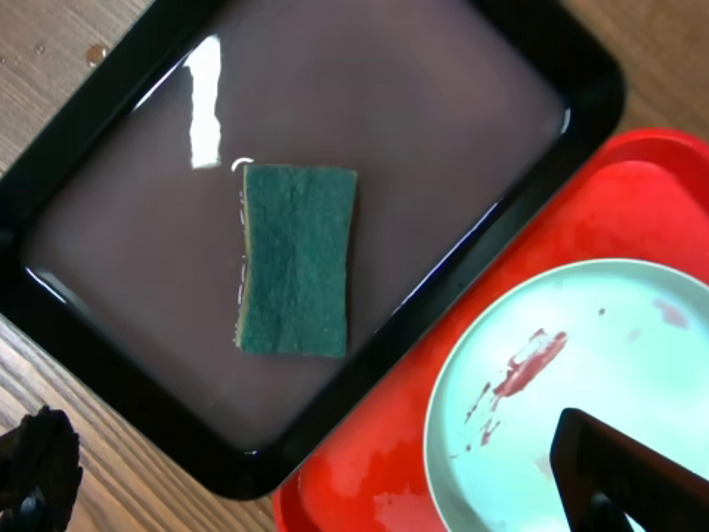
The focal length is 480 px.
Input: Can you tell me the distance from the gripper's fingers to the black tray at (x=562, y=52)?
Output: 22.1 centimeters
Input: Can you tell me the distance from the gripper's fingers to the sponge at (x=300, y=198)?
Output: 14.2 centimeters
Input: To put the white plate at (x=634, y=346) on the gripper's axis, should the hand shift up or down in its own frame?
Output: down
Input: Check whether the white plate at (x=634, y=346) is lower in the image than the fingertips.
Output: no
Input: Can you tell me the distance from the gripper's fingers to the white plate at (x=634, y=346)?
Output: 23.9 centimeters
